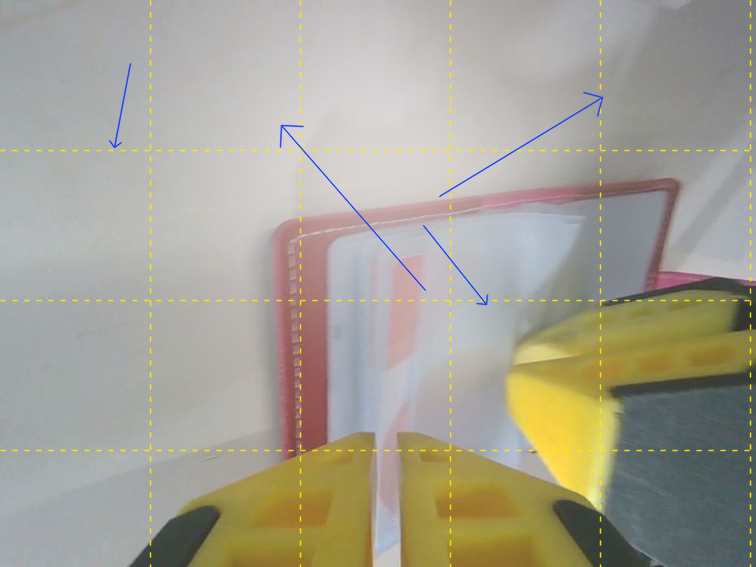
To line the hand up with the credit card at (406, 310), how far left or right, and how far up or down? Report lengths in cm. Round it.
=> right: 1, then up: 2
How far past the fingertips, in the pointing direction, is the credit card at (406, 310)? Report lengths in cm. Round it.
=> 3
